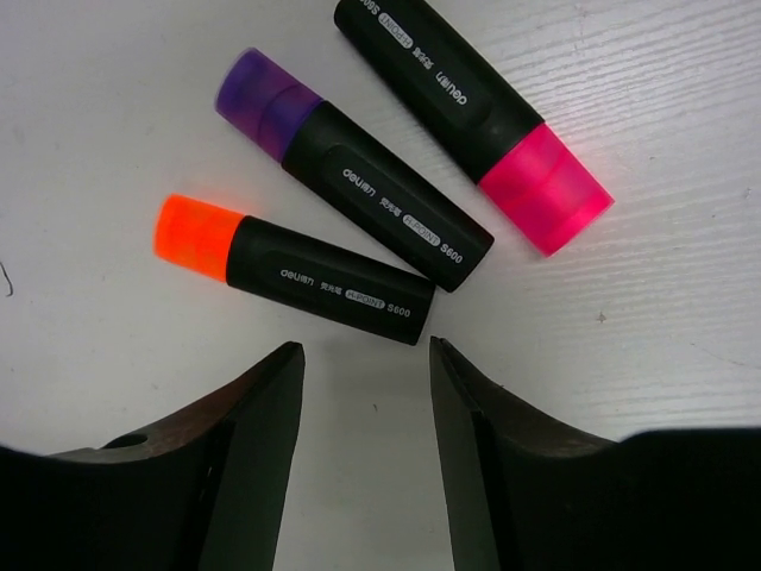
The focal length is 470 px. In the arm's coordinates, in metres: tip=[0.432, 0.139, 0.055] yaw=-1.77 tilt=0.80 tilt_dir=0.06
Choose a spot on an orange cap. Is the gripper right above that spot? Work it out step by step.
Orange cap: at (194, 231)
Where the gripper would land: (380, 338)
Gap right in the picture ≈ -0.065 m
Gap up in the picture ≈ 0.038 m
Picture right, in the arm's axes = (cos(yaw), sin(yaw)) = (cos(-1.77), sin(-1.77)) = (-0.198, -0.980)
Picture up, in the arm's axes = (-sin(yaw), cos(yaw)) = (0.980, -0.198)
Move = gap right × picture right + gap up × picture up = -0.065 × (-0.198, -0.980) + 0.038 × (0.980, -0.198) = (0.050, 0.056) m
Goal = tip + move = (0.432, 0.139) + (0.050, 0.056) = (0.482, 0.195) m
Length of the move = √(0.050² + 0.056²) = 0.075 m
Lined up (within 0.02 m)? 0.075 ≥ 0.02, so no
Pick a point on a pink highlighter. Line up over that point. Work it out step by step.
Pink highlighter: at (501, 142)
Where the gripper would land: (380, 338)
Gap right in the picture ≈ 0.041 m
Gap up in the picture ≈ 0.062 m
Picture right, in the arm's axes = (cos(yaw), sin(yaw)) = (cos(-1.77), sin(-1.77)) = (-0.198, -0.980)
Picture up, in the arm's axes = (-sin(yaw), cos(yaw)) = (0.980, -0.198)
Move = gap right × picture right + gap up × picture up = 0.041 × (-0.198, -0.980) + 0.062 × (0.980, -0.198) = (0.053, -0.052) m
Goal = tip + move = (0.432, 0.139) + (0.053, -0.052) = (0.485, 0.087) m
Length of the move = √(0.053² + (-0.052)²) = 0.074 m
Already lined up (within 0.02 m)? 0.074 ≥ 0.02, so no
